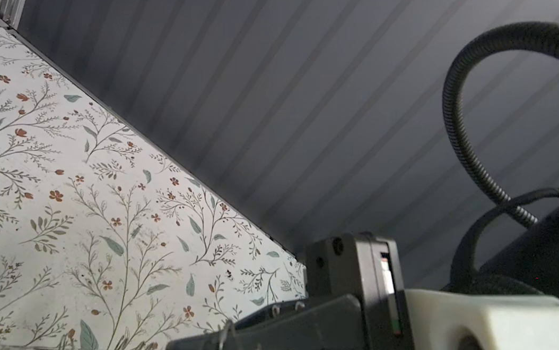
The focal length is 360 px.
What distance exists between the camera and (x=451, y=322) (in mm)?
113

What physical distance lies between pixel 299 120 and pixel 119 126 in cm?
30.9

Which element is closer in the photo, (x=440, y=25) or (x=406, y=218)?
(x=440, y=25)

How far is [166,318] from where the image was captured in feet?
1.317

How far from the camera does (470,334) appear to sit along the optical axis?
106mm

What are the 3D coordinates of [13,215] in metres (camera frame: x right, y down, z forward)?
(-0.291, 0.043, 0.349)

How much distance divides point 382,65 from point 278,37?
0.536 feet

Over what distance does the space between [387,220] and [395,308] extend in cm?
53.2

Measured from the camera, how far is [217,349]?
0.088m

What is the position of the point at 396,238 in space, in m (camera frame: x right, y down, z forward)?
(0.203, 0.105, 0.697)

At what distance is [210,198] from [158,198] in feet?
0.349

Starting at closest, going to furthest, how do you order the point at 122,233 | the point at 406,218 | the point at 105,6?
the point at 122,233 < the point at 105,6 < the point at 406,218

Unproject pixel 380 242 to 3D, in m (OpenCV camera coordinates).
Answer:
(0.045, 0.029, 0.180)

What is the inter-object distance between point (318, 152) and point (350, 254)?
47.9 cm

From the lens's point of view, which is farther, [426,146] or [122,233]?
[426,146]

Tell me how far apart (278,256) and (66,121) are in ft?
1.312

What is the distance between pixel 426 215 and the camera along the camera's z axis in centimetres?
67.1

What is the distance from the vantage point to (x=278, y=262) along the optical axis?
2.028 ft

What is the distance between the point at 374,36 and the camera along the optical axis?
560 mm

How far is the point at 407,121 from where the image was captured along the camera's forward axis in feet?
1.993

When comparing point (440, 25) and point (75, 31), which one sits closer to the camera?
point (440, 25)

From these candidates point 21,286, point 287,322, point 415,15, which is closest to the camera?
point 287,322

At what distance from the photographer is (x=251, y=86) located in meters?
0.611
